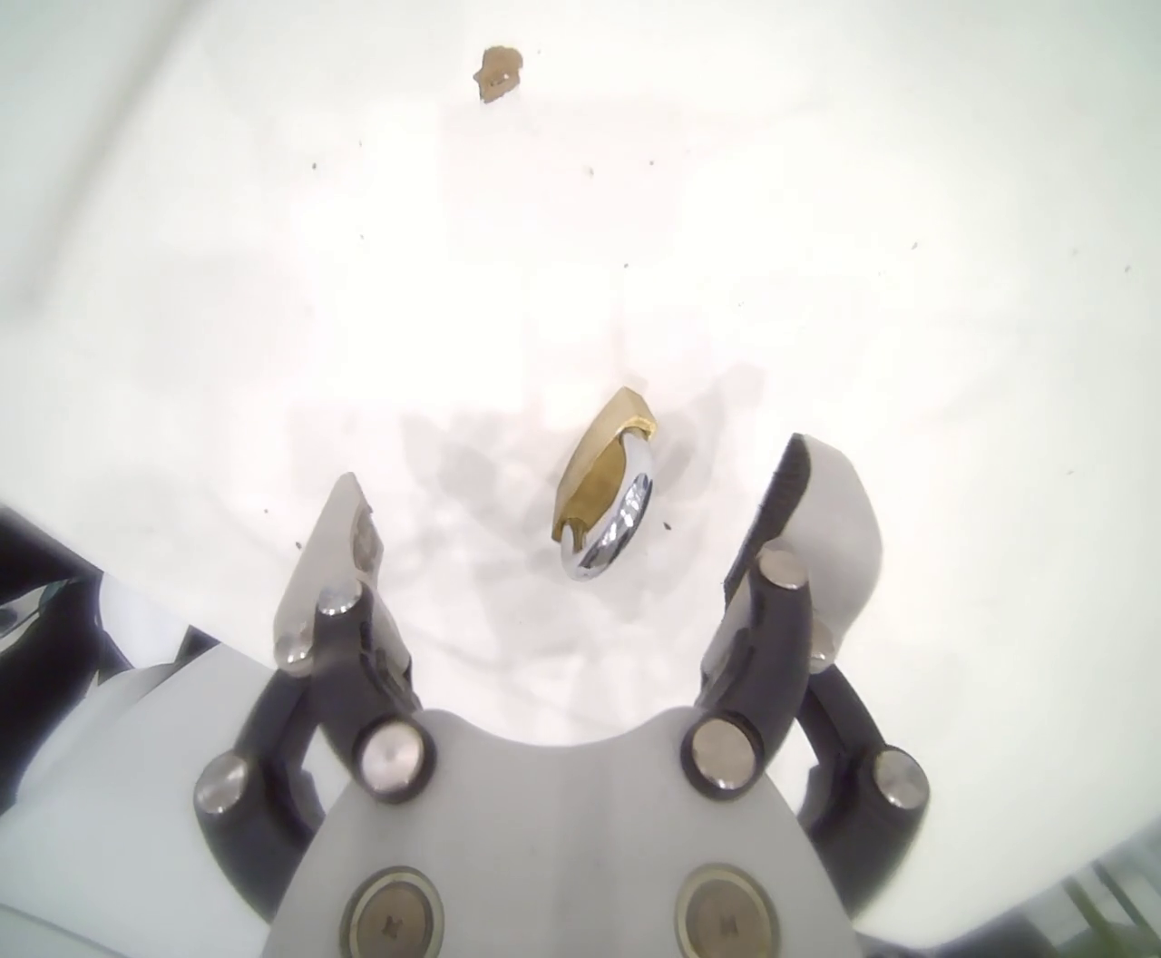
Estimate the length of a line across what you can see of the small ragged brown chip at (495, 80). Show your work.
Actual span ≈ 1.4 cm
Endpoints: (492, 102), (502, 46)
Apparent span = √((502 - 492)² + (102 - 46)²) = 57 px
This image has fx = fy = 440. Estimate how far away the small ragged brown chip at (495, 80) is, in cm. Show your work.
Distance = focal length · actual span / apparent span = 440 · 1.4 / 57 = 10.8 cm
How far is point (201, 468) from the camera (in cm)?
15.5
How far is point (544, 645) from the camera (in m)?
0.182
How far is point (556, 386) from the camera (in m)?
0.143
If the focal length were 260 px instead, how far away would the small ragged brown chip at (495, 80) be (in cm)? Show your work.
Distance = focal length · actual span / apparent span = 260 · 1.4 / 57 = 6.4 cm
